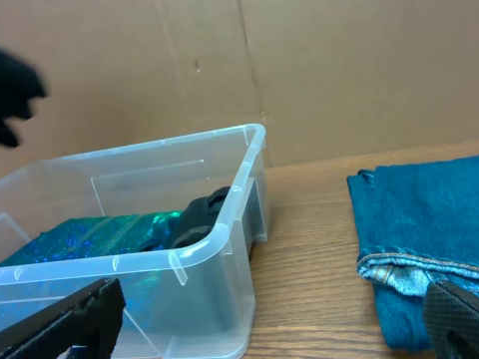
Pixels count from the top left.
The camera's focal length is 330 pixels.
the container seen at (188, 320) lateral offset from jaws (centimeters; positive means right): -6.7
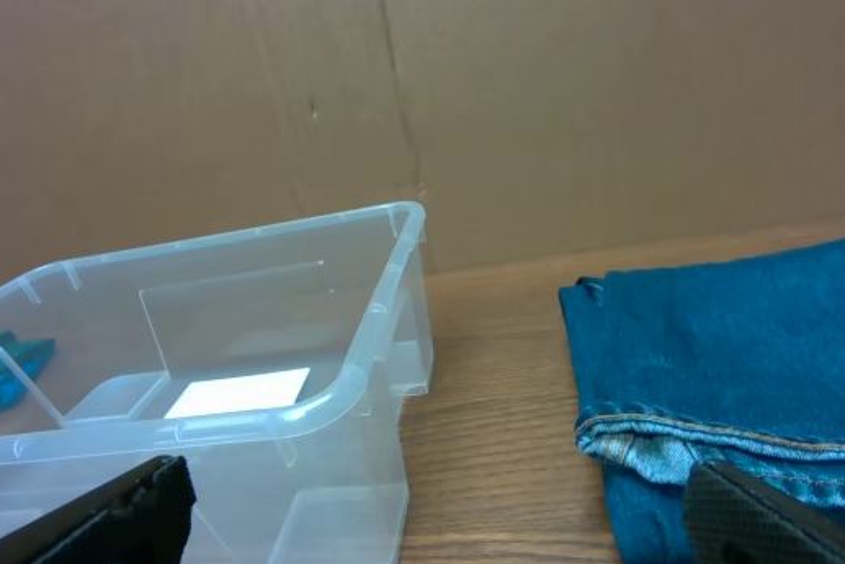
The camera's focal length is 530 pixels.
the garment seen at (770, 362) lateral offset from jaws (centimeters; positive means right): 19.6
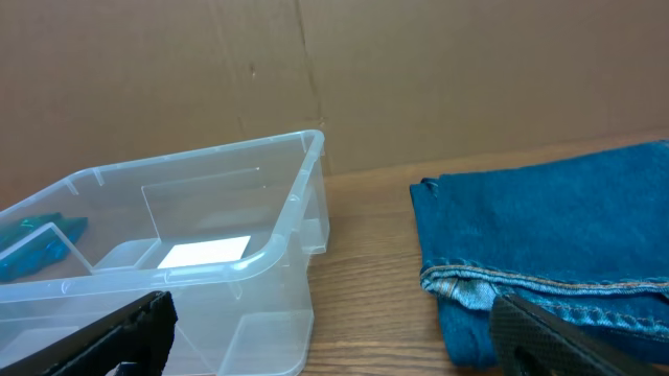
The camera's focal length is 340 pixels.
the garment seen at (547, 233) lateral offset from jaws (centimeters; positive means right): 19.8
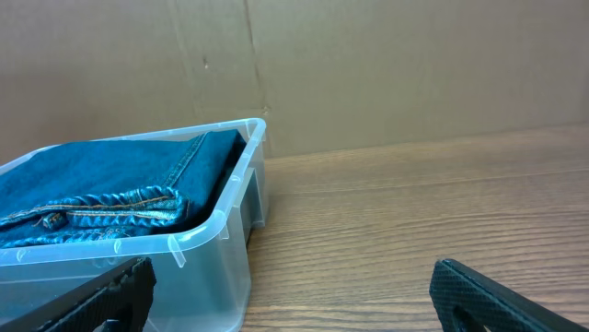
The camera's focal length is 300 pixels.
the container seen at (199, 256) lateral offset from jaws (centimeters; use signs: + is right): -6.9
